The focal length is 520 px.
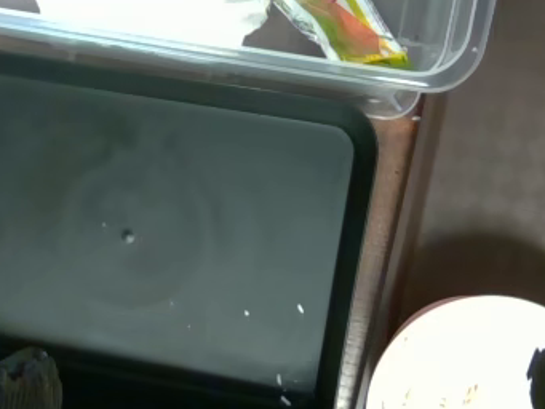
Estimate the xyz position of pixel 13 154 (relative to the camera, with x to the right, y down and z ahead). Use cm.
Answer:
(-15.7, -3.1, 31.8)

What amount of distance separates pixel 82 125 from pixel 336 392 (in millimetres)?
212

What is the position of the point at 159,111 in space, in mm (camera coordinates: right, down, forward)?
(-67, -55, 306)

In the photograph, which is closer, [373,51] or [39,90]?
[373,51]

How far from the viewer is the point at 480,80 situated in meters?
0.286

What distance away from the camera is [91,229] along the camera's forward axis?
12.43 inches

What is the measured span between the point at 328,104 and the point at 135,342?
18.2 cm

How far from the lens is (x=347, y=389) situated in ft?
1.003

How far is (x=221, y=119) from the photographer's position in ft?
0.993

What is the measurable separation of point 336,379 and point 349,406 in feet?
0.108

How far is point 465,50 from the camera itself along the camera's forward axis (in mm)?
189

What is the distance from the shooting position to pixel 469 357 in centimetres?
27.4

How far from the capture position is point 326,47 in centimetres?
24.5

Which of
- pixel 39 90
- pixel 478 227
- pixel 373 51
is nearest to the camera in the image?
pixel 373 51

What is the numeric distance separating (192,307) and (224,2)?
17.3 cm

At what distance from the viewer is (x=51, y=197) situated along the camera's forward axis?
1.040ft

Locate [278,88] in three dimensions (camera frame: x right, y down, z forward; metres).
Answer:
(0.003, -0.062, 0.278)

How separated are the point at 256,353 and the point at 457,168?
0.159 metres

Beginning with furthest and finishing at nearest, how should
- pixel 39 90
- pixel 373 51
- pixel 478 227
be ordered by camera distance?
pixel 39 90
pixel 478 227
pixel 373 51

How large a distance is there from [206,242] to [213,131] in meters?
0.065

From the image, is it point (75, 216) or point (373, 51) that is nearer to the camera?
point (373, 51)

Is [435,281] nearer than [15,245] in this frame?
Yes

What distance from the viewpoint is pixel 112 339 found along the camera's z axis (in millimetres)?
319
